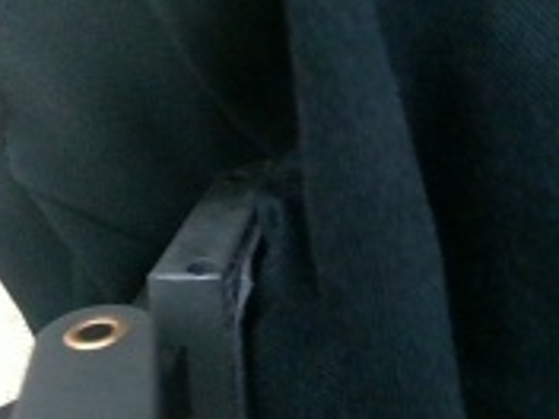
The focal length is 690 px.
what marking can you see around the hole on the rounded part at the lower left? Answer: there's a shiny copper-coloured ring around it.
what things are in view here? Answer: dark cloth, mechanical parts with holes
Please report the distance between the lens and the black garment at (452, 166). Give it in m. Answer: roughly 0.071 m
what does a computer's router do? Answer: passes data between networks
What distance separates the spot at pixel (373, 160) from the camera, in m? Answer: roughly 0.067 m
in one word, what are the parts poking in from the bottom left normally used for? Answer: gripping
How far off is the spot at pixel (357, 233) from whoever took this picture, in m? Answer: roughly 0.068 m
